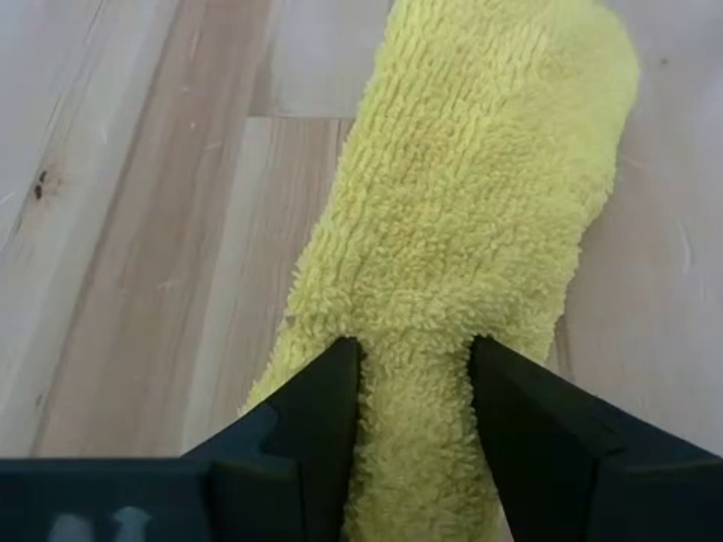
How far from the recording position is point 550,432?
6.8 cm

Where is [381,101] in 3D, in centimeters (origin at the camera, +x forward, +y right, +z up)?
(11.8, 0.5, 4.1)

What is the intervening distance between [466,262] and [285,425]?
0.06 metres

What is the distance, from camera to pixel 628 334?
123 millimetres

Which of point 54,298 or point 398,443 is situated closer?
point 398,443

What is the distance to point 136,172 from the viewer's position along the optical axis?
14.1 centimetres

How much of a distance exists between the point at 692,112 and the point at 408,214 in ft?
0.36

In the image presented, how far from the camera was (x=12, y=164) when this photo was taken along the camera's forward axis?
141 millimetres

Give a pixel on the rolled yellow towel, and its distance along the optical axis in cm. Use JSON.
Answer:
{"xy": [479, 196], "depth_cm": 10.9}

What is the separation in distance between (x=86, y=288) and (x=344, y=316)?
0.07 meters

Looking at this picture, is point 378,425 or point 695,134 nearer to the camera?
point 378,425

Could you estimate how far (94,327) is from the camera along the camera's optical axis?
12.2cm

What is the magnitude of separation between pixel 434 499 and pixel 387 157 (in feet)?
0.24

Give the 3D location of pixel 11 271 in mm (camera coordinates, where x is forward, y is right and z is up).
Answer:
(128, -92, 0)

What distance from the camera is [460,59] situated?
120 millimetres

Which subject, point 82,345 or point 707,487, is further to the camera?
point 82,345

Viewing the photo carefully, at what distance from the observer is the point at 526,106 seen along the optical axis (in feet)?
0.38

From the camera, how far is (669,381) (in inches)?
4.63
